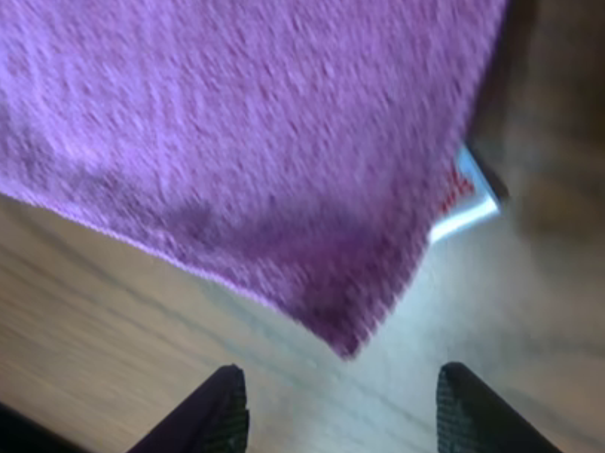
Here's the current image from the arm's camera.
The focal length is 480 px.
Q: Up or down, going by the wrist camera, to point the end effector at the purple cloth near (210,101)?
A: up
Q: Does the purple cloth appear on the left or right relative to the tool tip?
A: left
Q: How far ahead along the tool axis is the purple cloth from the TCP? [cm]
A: 5.2 cm
